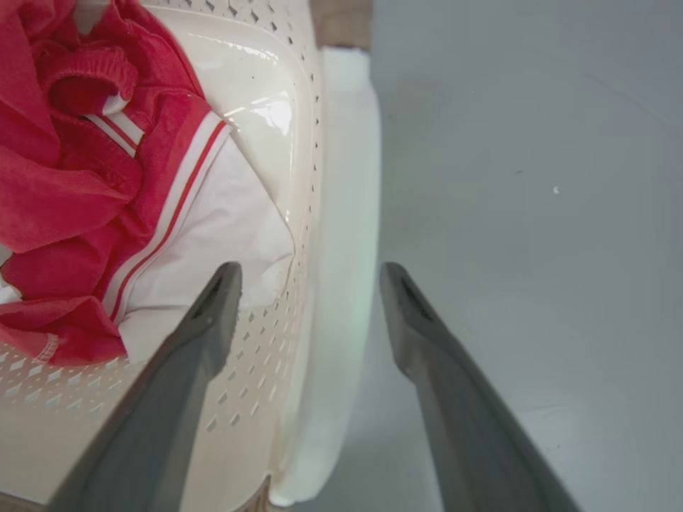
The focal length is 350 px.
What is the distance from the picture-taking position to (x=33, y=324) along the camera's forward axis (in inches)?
7.00

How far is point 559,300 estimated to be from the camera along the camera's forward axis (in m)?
0.240

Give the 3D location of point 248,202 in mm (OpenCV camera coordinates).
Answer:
(-63, -36, 230)

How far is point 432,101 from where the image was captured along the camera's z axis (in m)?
0.207

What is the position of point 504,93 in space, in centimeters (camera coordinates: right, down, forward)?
(9.1, -9.2, 20.5)

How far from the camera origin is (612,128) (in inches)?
8.27

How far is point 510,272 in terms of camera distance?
0.239 m

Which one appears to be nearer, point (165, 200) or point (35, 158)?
point (35, 158)

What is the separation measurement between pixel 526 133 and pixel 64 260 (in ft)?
0.926

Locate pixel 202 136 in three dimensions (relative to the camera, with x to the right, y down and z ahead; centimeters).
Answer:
(-8.9, -7.6, 21.4)

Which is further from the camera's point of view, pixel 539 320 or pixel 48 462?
pixel 539 320

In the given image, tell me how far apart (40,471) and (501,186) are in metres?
0.286

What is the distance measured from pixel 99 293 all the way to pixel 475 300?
24.9 cm

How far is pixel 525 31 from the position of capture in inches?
7.67

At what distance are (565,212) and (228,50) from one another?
8.94 inches

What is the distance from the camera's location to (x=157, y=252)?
0.222m

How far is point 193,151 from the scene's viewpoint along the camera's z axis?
0.214m

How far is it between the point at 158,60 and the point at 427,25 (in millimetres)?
157

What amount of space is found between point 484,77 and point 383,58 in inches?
2.27

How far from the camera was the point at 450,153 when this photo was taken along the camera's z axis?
21.7 centimetres

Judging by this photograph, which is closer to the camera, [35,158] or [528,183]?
[35,158]
